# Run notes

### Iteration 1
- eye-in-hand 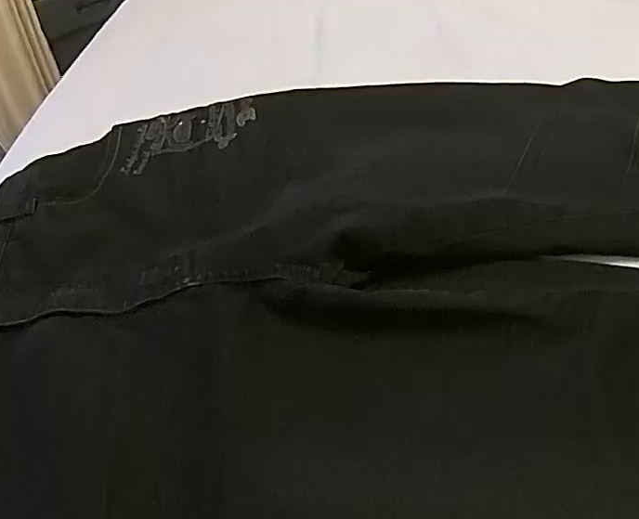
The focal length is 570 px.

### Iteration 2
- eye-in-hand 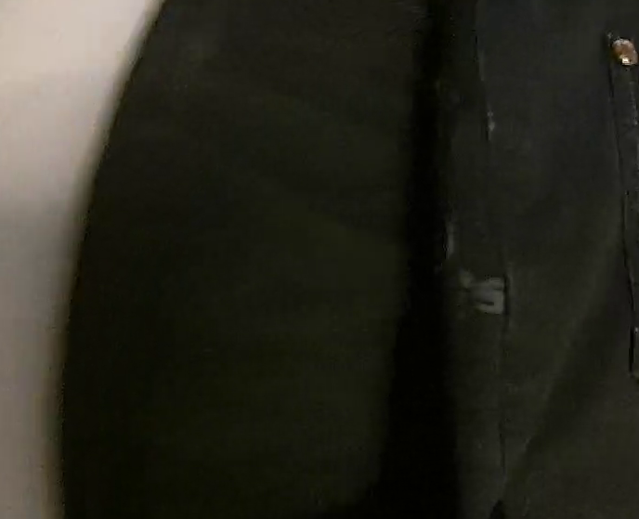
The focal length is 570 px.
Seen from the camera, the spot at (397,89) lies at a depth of 15.5 centimetres.
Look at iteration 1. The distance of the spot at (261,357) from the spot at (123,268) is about 11.3 centimetres.
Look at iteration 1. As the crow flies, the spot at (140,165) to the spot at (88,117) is 17.8 centimetres.
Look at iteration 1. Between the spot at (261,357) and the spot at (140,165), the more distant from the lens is the spot at (140,165).
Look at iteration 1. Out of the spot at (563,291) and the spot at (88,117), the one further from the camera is the spot at (88,117).
